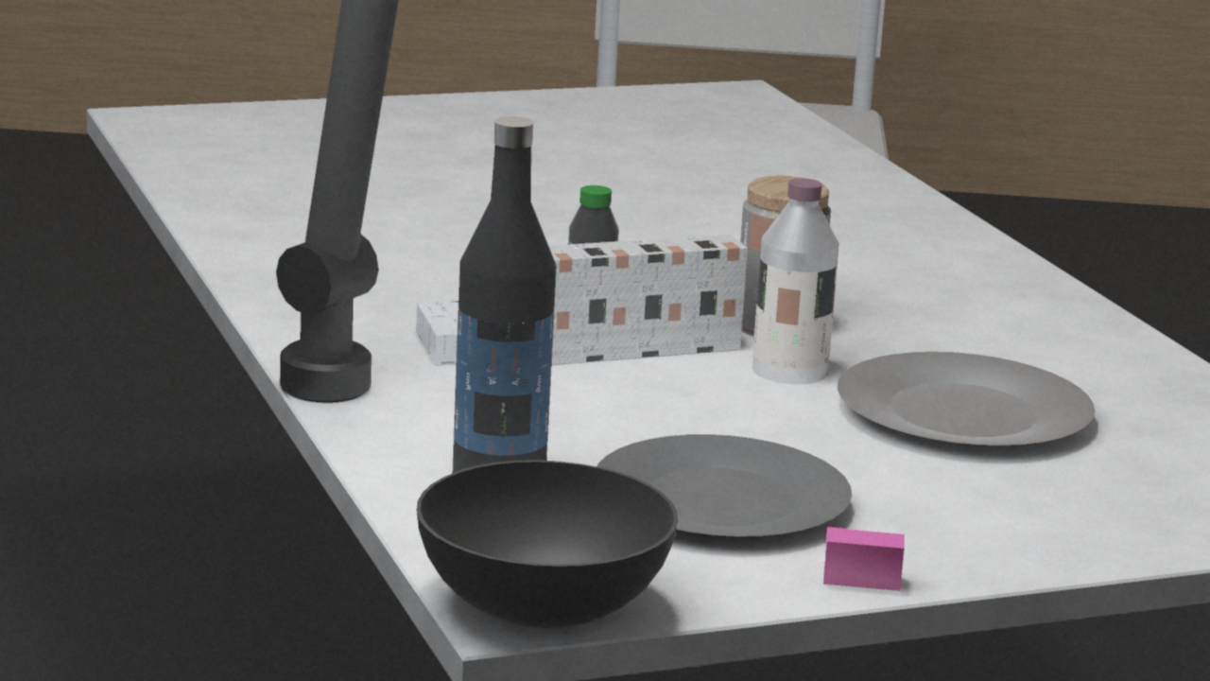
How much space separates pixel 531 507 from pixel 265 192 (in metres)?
0.949

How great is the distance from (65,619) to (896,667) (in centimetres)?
101.7

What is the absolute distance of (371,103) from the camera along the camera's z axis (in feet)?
7.306

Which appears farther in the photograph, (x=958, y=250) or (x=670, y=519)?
(x=958, y=250)

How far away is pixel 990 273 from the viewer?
2747 millimetres

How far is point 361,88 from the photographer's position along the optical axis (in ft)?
7.272

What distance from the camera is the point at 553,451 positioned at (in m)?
2.238

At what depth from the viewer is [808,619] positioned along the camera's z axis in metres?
1.966

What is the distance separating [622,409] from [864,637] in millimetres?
422

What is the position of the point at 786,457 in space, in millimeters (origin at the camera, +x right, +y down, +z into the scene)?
(149, 96, 2220)

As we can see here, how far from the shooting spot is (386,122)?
3165 millimetres

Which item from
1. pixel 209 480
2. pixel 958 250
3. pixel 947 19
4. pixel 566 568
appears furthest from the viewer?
pixel 947 19

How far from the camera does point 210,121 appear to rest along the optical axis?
10.265ft

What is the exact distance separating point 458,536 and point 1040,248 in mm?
3086

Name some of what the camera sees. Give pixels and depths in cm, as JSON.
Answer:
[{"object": "bottle", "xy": [796, 290], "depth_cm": 238.7}, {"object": "plate", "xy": [735, 482], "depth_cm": 218.6}]

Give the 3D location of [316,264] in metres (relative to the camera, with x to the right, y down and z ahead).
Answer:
(-0.243, -0.064, 2.271)

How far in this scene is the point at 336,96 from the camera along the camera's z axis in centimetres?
222.5
